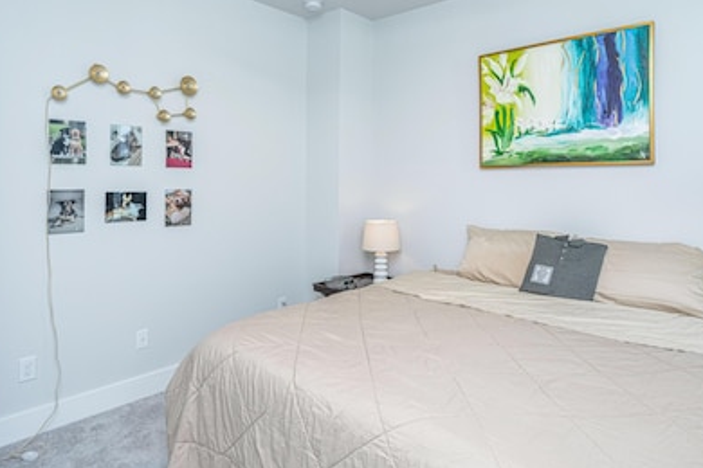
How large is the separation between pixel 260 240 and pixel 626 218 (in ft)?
7.89

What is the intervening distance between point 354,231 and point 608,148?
1824 mm

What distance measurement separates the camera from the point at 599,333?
1.89 metres

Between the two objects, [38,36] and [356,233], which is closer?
[38,36]

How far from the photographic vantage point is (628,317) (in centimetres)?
203

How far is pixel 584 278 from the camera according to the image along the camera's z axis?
7.75ft

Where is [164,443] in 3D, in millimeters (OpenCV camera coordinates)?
(-937, 1043, 2466)

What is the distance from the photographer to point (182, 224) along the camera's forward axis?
306 centimetres

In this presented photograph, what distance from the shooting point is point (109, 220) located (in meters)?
2.72

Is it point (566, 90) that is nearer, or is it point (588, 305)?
point (588, 305)

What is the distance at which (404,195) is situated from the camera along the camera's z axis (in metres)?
3.61

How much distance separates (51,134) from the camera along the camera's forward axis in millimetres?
2456

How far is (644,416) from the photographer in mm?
1203

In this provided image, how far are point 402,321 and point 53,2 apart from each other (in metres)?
2.44

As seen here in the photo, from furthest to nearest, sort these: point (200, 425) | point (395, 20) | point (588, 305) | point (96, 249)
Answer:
1. point (395, 20)
2. point (96, 249)
3. point (588, 305)
4. point (200, 425)

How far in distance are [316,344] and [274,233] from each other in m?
1.98

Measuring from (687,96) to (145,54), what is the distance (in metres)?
3.05

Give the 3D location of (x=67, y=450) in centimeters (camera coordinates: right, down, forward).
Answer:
(-138, 104, 239)

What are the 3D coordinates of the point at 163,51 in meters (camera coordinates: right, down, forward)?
(-1.17, -1.15, 2.85)

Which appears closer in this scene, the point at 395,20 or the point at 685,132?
the point at 685,132

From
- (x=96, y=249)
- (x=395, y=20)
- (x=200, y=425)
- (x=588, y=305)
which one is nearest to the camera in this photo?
(x=200, y=425)

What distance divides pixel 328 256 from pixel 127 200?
4.84 ft

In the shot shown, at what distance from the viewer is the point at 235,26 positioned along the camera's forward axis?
3199 millimetres
